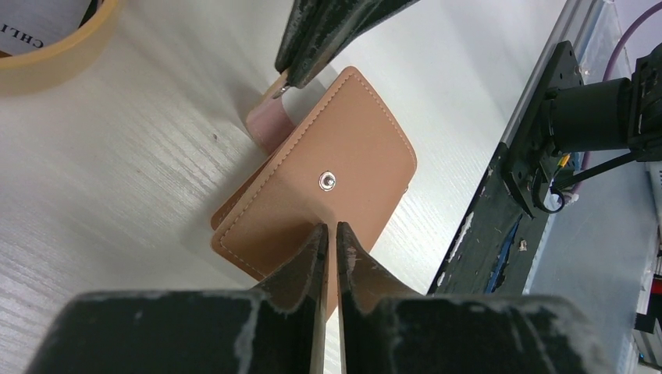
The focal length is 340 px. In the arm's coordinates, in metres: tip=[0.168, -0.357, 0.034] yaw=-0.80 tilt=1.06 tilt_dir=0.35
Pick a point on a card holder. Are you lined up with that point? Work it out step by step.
Card holder: pixel (334, 177)
Where the gripper would land, going straight down: (300, 226)
Offset right in the image ≈ 0.005 m
Offset up in the image ≈ 0.023 m
Image right, in the arm's axes = (cos(yaw), sin(yaw)) = (cos(-0.80), sin(-0.80)) = (0.697, -0.717)
Image up, in the arm's axes = (-sin(yaw), cos(yaw)) = (0.717, 0.697)
Move = offset right × image right + offset up × image up = 0.005 × (0.697, -0.717) + 0.023 × (0.717, 0.697) = (0.020, 0.012) m
New position = tip + move = (0.168, -0.357) + (0.020, 0.012) = (0.188, -0.345) m
Distance to move = √(0.020² + 0.012²) = 0.023 m
Lined up (within 0.02 m)? 0.023 ≥ 0.02, so no
